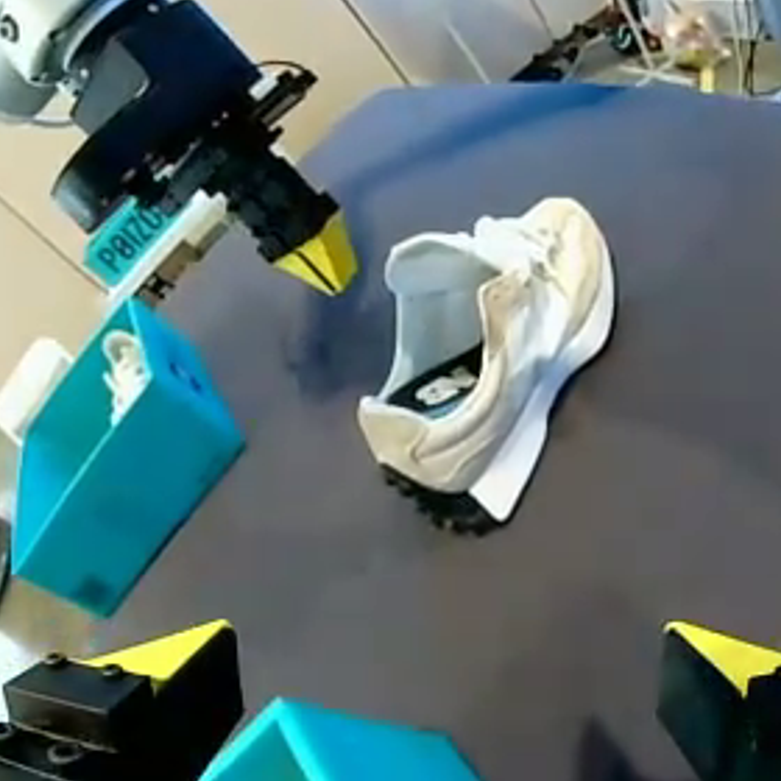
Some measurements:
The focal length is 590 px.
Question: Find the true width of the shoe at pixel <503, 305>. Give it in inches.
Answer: 5.3 in.

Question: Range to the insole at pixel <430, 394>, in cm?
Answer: 39.8 cm.

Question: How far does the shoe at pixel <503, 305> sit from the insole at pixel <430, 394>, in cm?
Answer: 7.7 cm.

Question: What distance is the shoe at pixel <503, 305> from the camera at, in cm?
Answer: 37.6 cm.

